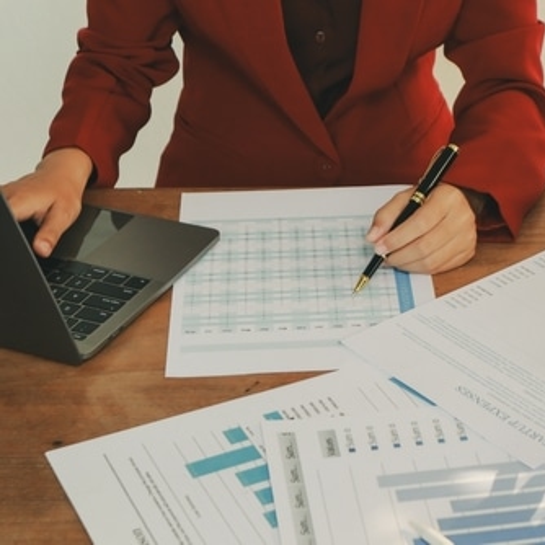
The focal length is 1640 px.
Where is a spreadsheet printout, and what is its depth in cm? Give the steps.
Pixel: (281, 281)
Edges: (170, 330), (398, 190)
Apparent size = sqrt((398 - 170)^2 + (330 - 190)^2) = 268 px
Real size: about 20.9 cm
Distance from the camera = focal length * real size / apparent size = 1640 * 20.9 / 268 = 127.9 cm
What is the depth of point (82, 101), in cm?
143.6
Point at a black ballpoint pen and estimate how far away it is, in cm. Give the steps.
Pixel: (415, 203)
Edges: (353, 292), (454, 144)
Apparent size = sqrt((454 - 353)^2 + (292 - 144)^2) = 179 px
Real size: about 14.8 cm
Distance from the camera = focal length * real size / apparent size = 1640 * 14.8 / 179 = 135.6 cm
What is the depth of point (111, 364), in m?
1.194
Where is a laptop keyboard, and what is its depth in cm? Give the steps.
Pixel: (88, 292)
Edges: (51, 288), (134, 296)
Apparent size = sqrt((134 - 51)^2 + (296 - 288)^2) = 83 px
Real size: about 6.4 cm
Distance from the camera = focal length * real size / apparent size = 1640 * 6.4 / 83 = 126.5 cm
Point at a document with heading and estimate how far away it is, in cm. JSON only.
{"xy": [529, 341], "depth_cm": 121.4}
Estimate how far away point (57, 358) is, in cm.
119.2
